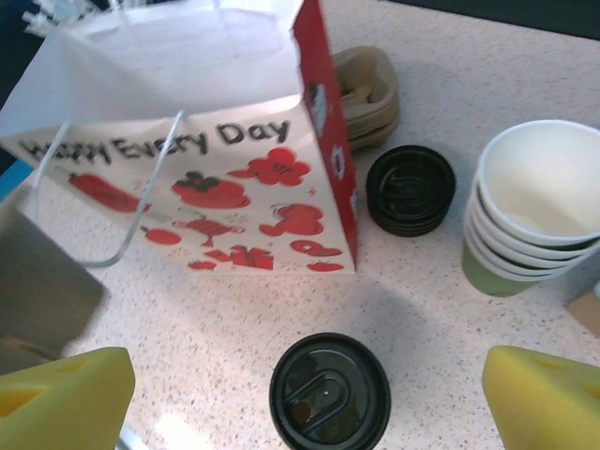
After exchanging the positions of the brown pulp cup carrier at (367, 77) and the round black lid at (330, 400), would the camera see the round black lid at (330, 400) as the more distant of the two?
yes

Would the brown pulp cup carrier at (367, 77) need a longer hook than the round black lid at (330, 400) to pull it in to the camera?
yes

